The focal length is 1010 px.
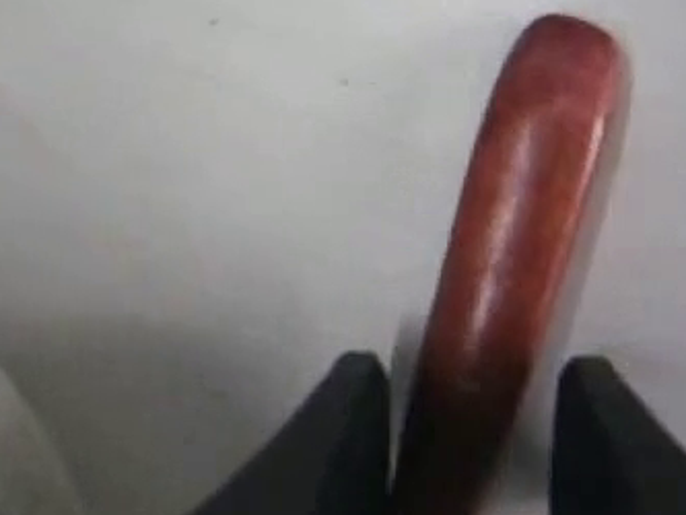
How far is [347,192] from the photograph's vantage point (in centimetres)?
13.6

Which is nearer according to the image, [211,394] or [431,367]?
[431,367]

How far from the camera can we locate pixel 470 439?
0.400 feet

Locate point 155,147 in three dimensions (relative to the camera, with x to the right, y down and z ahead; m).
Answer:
(-0.026, -0.016, 0.145)

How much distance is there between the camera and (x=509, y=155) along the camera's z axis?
11.7 cm

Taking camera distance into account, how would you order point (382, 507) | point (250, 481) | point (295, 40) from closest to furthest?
point (250, 481)
point (382, 507)
point (295, 40)

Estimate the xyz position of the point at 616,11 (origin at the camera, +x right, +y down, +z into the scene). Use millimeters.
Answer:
(34, -31, 122)

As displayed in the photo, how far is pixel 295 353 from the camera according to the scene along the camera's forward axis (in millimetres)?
141

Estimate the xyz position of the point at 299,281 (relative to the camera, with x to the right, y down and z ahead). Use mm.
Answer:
(-6, 3, 140)

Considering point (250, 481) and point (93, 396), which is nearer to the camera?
point (250, 481)

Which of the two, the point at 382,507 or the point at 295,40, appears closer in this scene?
the point at 382,507

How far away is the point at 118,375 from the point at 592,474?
7.8 centimetres

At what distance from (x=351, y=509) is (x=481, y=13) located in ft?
0.22

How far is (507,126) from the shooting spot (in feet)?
0.39

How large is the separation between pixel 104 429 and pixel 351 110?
0.190ft

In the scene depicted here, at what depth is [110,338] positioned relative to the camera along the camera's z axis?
150 millimetres

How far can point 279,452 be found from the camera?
0.306 ft

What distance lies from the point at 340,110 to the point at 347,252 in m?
0.02

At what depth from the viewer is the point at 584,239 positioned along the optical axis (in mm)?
125

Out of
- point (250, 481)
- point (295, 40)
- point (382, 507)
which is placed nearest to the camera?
point (250, 481)

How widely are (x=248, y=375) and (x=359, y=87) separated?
4.3 centimetres

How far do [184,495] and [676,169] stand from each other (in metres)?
0.08

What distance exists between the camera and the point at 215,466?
146 millimetres
